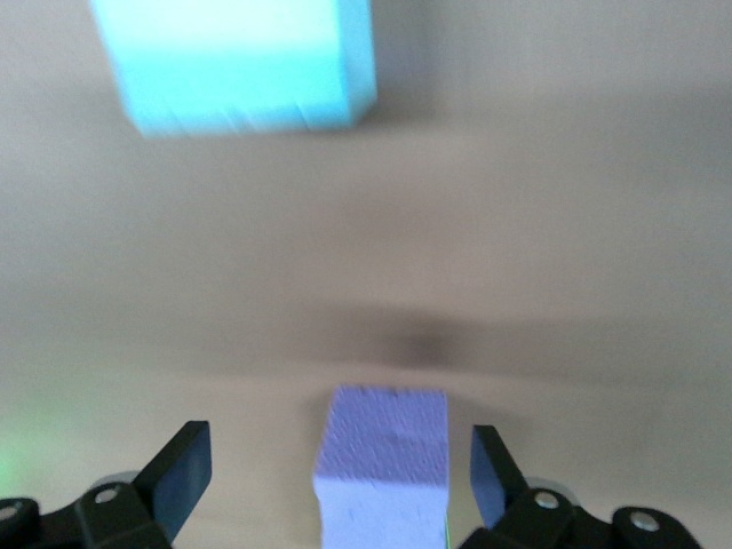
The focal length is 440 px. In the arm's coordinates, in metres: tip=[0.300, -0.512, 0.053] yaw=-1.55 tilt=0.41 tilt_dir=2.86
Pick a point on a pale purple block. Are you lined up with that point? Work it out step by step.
Pale purple block: pixel (382, 463)
Where the gripper would land: (363, 349)
Offset right in the picture ≈ 0.014 m
Offset up in the picture ≈ -0.019 m
Picture right, in the arm's axes = (cos(yaw), sin(yaw)) = (cos(-1.55), sin(-1.55)) = (0.021, -1.000)
Picture up, in the arm's axes = (-sin(yaw), cos(yaw)) = (1.000, 0.021)
Move = offset right · picture right + offset up · picture up = 0.014 · (0.021, -1.000) + (-0.019) · (1.000, 0.021) = (-0.019, -0.014) m
New position = tip + move = (0.300, -0.512) + (-0.019, -0.014) = (0.281, -0.526) m
Distance to move = √((-0.019)² + (-0.014)²) = 0.024 m
Lined up (within 0.02 m)? 0.024 ≥ 0.02, so no
